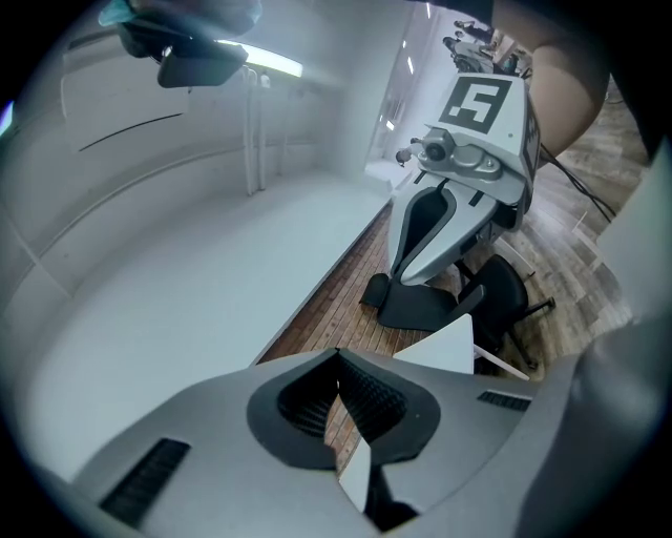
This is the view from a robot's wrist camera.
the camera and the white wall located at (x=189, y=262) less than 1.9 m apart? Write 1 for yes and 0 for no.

1

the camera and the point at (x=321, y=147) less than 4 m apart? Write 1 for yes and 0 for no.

1

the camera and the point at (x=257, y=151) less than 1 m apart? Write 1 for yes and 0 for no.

0

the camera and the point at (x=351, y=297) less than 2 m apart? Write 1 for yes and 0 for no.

1

